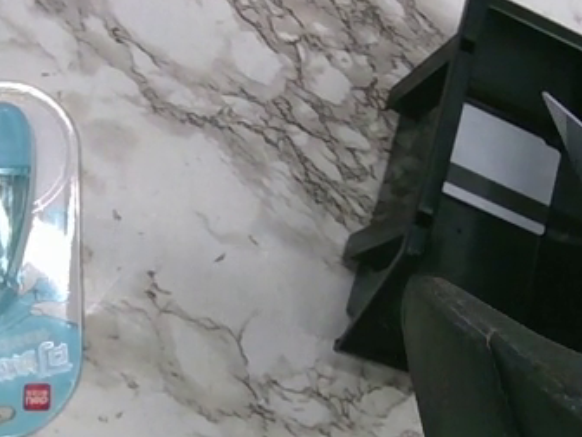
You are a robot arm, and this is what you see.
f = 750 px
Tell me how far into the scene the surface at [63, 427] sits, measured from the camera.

Roughly 33.5 centimeters.

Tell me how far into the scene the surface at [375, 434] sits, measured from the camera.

Roughly 38.3 centimeters.

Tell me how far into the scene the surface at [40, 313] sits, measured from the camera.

Roughly 34.0 centimeters.

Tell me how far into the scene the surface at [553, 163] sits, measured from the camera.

Roughly 44.8 centimeters.

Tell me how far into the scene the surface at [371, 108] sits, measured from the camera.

Roughly 42.3 centimeters.

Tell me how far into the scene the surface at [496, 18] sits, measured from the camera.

Roughly 37.0 centimeters.

